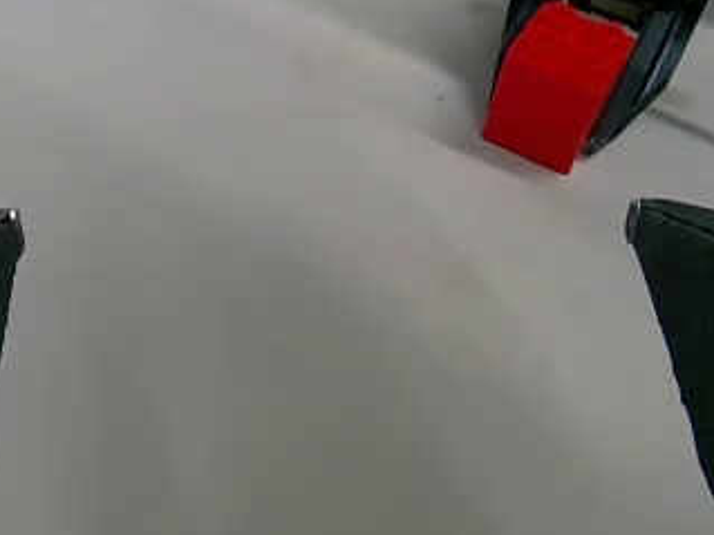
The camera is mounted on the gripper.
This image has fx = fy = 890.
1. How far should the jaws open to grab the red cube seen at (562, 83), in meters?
0.032
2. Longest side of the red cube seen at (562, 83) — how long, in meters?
0.047
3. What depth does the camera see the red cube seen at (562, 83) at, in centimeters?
25.8
